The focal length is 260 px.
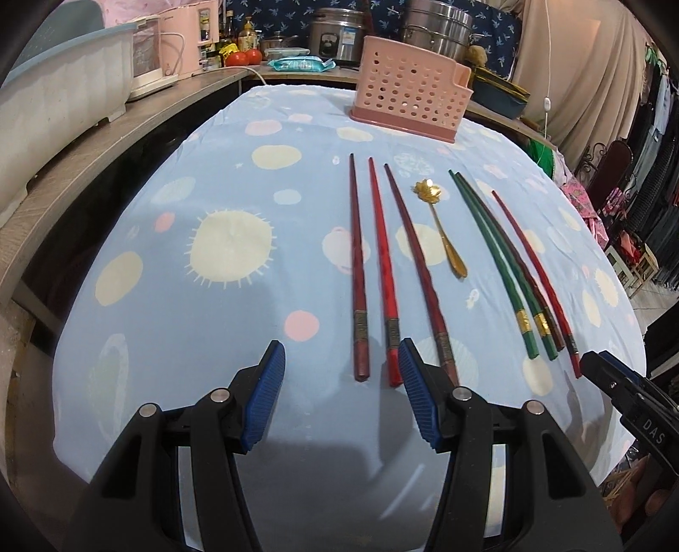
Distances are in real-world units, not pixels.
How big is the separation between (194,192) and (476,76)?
3.327 ft

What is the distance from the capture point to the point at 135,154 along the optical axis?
0.972 feet

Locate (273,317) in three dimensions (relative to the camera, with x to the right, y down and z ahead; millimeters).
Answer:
(-38, 24, 143)

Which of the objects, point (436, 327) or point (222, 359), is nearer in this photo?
point (222, 359)

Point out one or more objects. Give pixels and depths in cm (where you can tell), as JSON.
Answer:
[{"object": "pink perforated utensil holder", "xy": [409, 86], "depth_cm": 31.0}, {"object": "wooden shelf", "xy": [106, 140]}, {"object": "gold spoon", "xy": [444, 231], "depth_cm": 21.2}, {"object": "table", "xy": [169, 254], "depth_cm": 15.9}]

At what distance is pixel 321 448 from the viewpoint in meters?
0.104

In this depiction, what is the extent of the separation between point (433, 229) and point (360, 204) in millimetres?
67

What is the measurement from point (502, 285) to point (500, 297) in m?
0.015

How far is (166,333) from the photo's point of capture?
0.126m

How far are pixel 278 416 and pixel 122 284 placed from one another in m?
0.143

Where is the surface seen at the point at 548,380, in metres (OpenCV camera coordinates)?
(0.152, 0.077, 0.134)

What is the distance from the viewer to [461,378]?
0.438ft

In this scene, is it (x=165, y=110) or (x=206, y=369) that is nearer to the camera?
(x=206, y=369)

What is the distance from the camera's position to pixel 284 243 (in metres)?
0.178

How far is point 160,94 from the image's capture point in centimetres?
35.0

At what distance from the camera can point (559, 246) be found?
23.9 centimetres

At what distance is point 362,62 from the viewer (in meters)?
0.292

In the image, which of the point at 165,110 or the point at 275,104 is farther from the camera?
the point at 275,104
